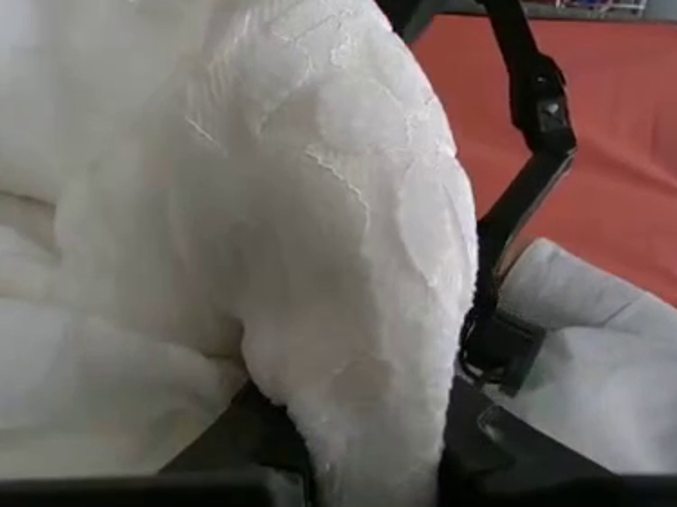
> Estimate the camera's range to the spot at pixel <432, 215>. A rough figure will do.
8 centimeters
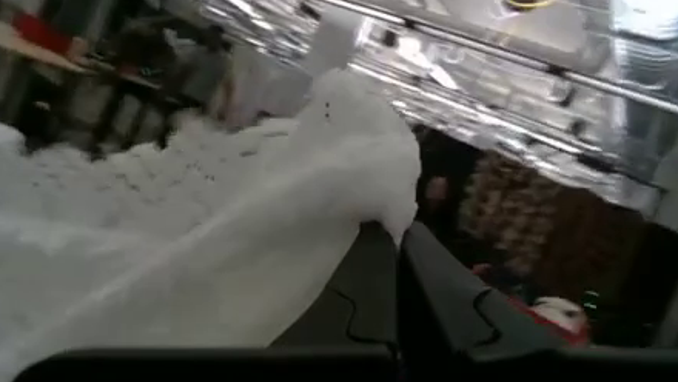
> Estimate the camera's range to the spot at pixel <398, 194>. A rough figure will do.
11 centimeters
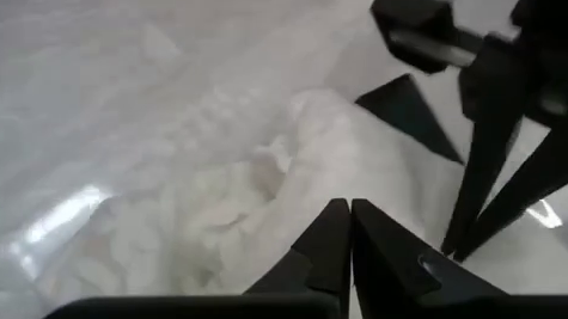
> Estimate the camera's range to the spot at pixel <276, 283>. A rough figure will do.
6 centimeters
